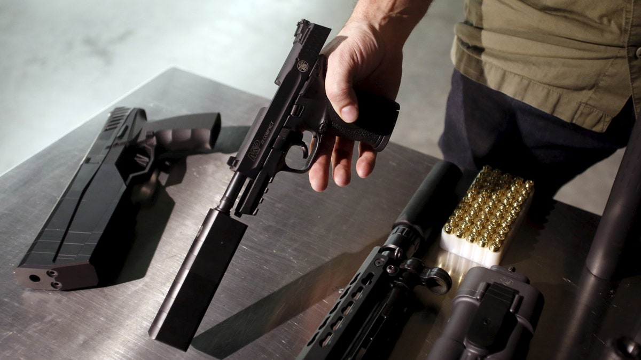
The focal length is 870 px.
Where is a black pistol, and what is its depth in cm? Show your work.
Position in the image: (262, 168)
Edge pixels: (156, 337), (328, 30)
Size in pixels = sqrt((328 - 156)^2 + (337 - 30)^2) = 352 px
Real size: about 32.6 cm
Depth = focal length * real size / size in pixels = 870 * 32.6 / 352 = 80.6 cm
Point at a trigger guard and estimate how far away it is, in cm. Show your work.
Position in the image: (305, 154)
Edge pixels: (294, 172), (320, 135)
Size in pixels = sqrt((320 - 294)^2 + (172 - 135)^2) = 45 px
Real size: about 4.4 cm
Depth = focal length * real size / size in pixels = 870 * 4.4 / 45 = 85.1 cm
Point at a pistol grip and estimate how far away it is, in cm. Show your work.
Position in the image: (186, 132)
Edge pixels: (140, 134), (220, 130)
Size in pixels = sqrt((220 - 140)^2 + (134 - 130)^2) = 80 px
Real size: about 8.6 cm
Depth = focal length * real size / size in pixels = 870 * 8.6 / 80 = 93.5 cm
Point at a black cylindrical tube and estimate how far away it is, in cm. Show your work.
Position in the image: (424, 209)
Edge pixels: (392, 250), (454, 165)
Size in pixels = sqrt((454 - 392)^2 + (250 - 165)^2) = 105 px
Real size: about 10.2 cm
Depth = focal length * real size / size in pixels = 870 * 10.2 / 105 = 84.5 cm
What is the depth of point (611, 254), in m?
0.790
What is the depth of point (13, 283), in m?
0.808
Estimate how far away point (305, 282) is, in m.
0.810
